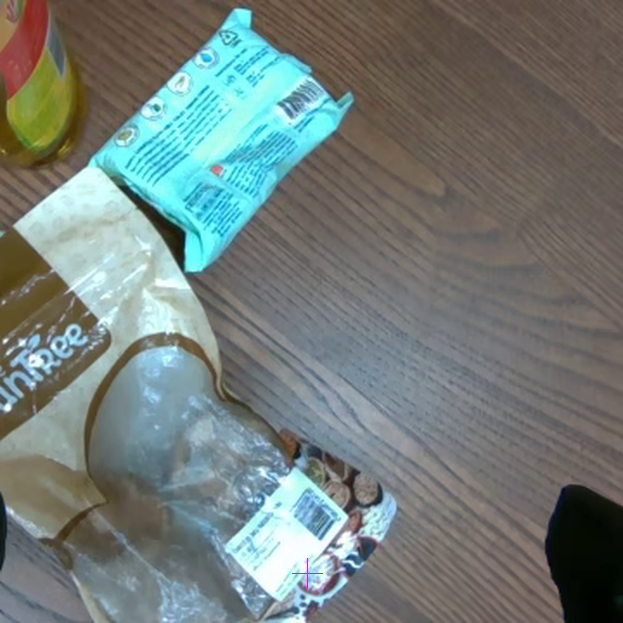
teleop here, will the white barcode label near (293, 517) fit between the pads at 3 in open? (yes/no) yes
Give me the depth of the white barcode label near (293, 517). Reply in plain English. 10.0 in from the camera.
